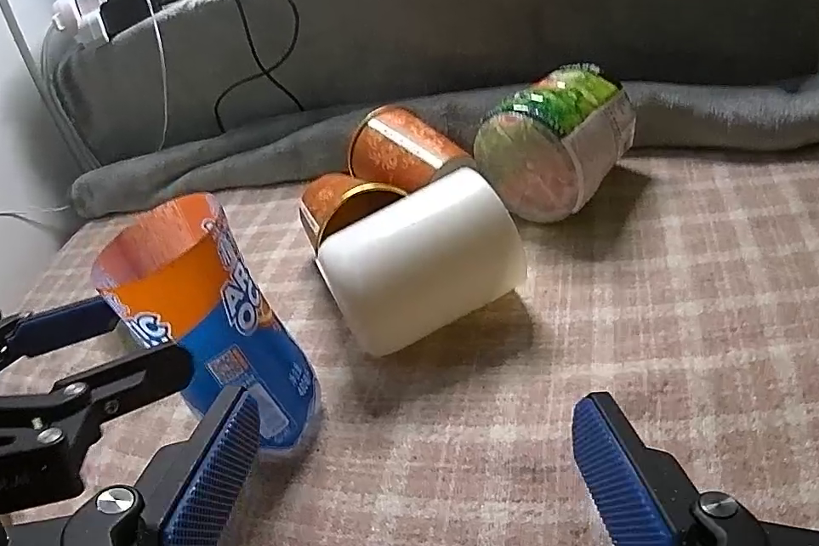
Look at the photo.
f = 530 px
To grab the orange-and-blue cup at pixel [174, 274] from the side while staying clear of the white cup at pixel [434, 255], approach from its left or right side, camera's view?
Left.
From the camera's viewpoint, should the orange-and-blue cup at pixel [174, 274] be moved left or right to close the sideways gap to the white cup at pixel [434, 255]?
Right.
